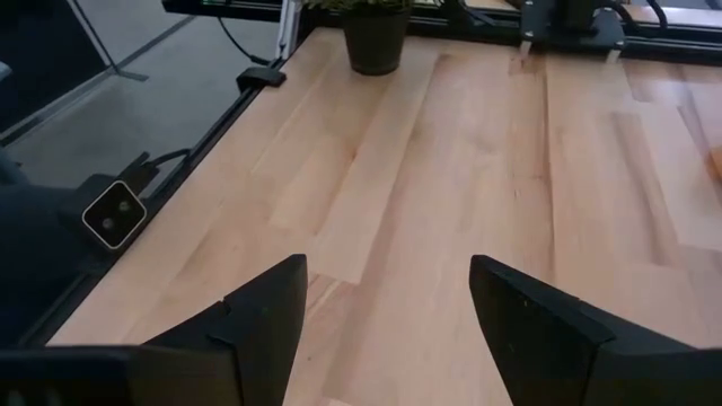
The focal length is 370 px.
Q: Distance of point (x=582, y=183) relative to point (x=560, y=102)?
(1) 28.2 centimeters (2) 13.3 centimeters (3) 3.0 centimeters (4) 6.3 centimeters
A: 2
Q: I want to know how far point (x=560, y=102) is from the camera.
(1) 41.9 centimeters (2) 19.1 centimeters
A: 1
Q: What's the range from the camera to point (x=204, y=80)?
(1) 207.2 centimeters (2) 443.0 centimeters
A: 1
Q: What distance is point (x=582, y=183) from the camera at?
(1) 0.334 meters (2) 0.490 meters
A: 1
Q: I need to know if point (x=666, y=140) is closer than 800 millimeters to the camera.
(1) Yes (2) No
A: 1
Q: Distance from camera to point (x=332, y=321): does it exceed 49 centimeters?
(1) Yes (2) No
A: 2
